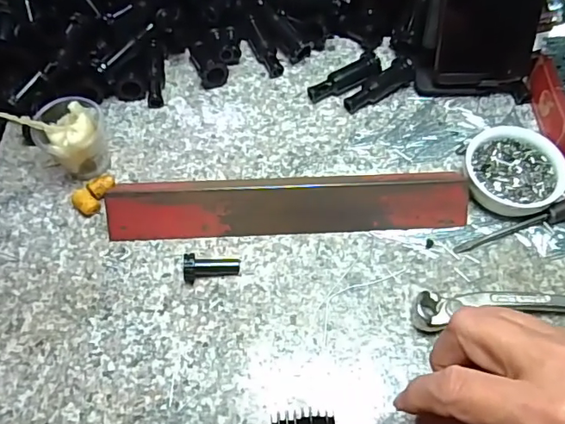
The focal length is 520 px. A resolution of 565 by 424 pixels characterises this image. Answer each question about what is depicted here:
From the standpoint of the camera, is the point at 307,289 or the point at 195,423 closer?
the point at 195,423

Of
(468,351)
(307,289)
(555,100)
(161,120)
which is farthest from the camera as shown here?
(161,120)

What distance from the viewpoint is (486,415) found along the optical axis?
19.4 centimetres

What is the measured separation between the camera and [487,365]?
0.695ft

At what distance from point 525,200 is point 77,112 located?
1.085 ft

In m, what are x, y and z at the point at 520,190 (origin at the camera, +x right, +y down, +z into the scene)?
(0.177, -0.016, 0.381)

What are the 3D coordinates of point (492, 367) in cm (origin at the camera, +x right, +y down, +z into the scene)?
(8.6, 6.4, 21.1)

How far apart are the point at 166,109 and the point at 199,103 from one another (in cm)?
2.8

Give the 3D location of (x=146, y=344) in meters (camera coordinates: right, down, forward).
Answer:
(-0.088, 0.086, 0.341)

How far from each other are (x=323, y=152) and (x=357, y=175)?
0.035m

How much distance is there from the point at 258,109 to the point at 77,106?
5.76 inches

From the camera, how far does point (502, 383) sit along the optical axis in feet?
0.644

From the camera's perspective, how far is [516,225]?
1.238ft

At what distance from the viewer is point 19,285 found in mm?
365

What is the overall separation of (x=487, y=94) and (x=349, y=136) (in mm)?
134

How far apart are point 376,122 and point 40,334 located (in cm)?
30.0

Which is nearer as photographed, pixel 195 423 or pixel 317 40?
pixel 195 423

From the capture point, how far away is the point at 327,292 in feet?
1.171

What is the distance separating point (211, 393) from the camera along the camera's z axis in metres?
0.324

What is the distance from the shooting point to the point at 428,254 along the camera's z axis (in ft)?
1.218

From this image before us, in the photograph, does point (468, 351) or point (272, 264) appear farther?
point (272, 264)

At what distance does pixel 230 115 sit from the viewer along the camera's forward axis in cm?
44.5

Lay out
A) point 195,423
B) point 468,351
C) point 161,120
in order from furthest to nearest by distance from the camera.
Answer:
point 161,120
point 195,423
point 468,351
